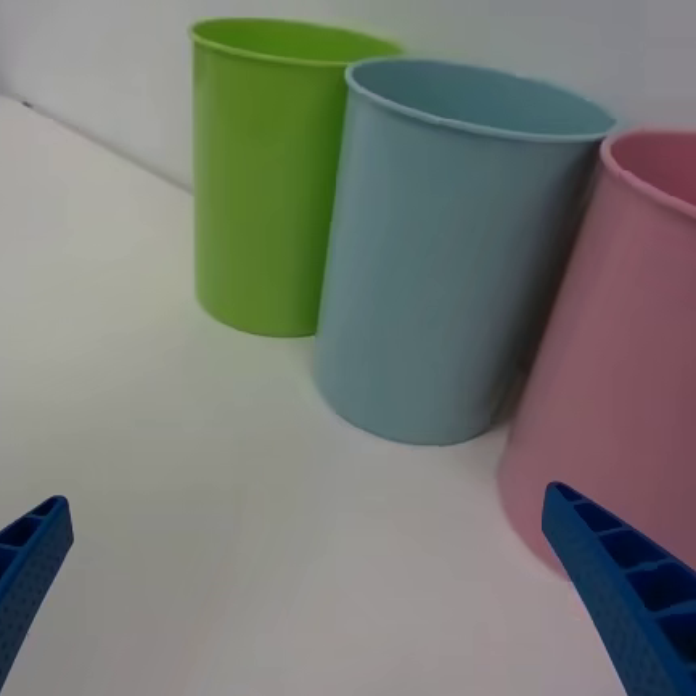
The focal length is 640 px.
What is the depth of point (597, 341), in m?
0.31
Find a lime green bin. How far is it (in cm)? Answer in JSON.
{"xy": [272, 171], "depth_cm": 44.5}
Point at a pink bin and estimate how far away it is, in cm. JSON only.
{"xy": [614, 356], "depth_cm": 29.8}
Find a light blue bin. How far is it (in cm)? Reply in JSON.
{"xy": [447, 261], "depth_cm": 35.6}
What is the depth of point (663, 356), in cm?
28.0
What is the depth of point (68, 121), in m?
0.89
